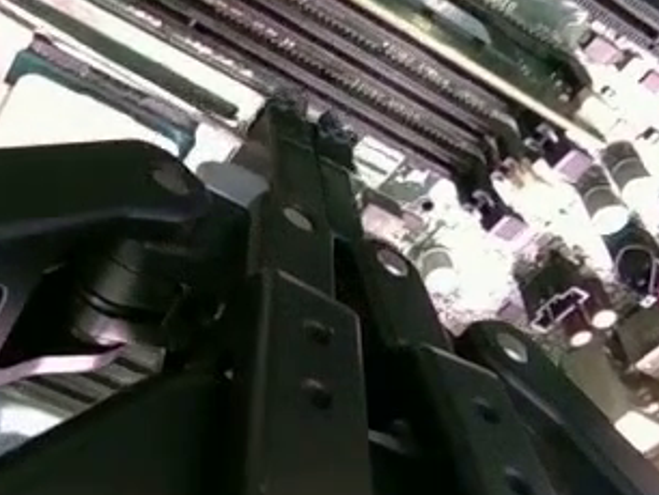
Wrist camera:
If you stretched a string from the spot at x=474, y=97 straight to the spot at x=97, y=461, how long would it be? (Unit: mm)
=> 137
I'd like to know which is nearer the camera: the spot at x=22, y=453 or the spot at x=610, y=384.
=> spot at x=22, y=453
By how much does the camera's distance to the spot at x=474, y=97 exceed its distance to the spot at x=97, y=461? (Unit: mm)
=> 117
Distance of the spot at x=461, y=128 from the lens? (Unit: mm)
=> 191
